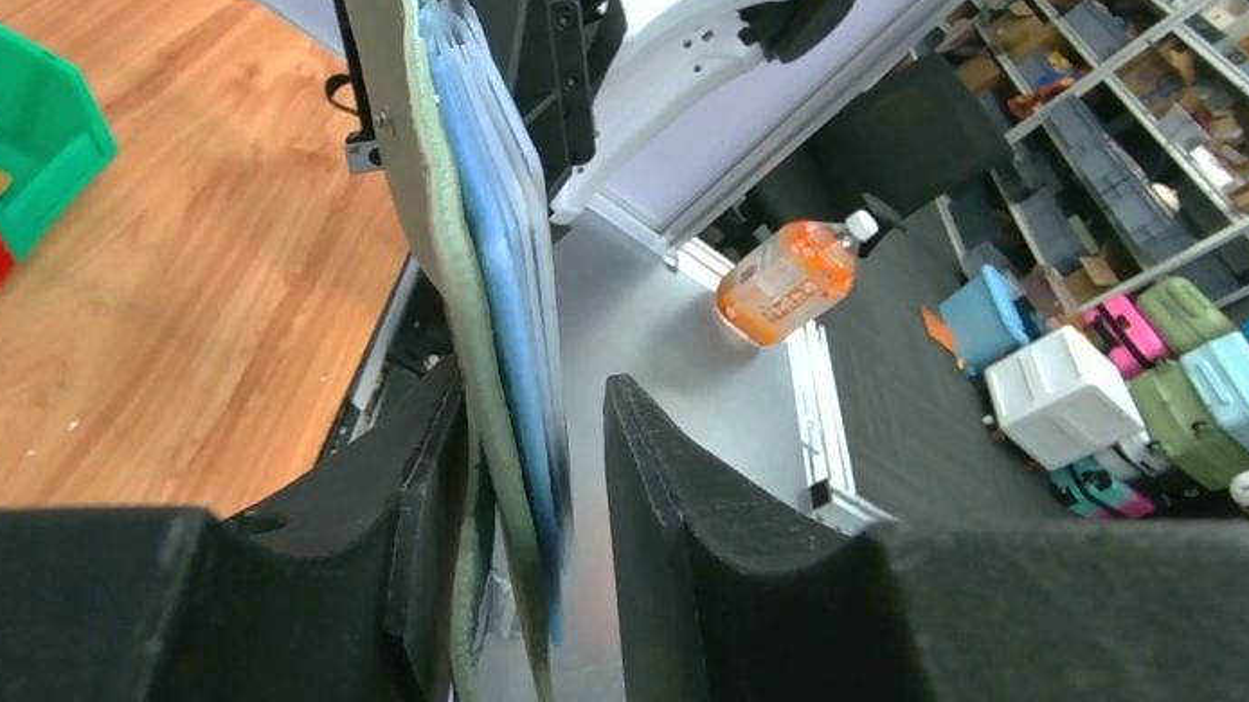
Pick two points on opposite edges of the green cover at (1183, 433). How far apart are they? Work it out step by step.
True size ≈ 24.5 cm
Opposite edges: (1160, 452), (1209, 413)
Apparent size = sqrt((1209 - 1160)^2 + (452 - 413)^2) = 63 px
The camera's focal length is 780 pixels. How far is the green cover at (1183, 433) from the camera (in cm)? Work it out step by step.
Depth = focal length * true size / apparent size = 780 * 24.5 / 63 = 303.3 cm
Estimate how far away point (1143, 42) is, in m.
4.484
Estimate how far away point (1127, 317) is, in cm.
367.6
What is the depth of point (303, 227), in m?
0.638
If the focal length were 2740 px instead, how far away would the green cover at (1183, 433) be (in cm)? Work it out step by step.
Depth = focal length * true size / apparent size = 2740 * 24.5 / 63 = 1065.6 cm
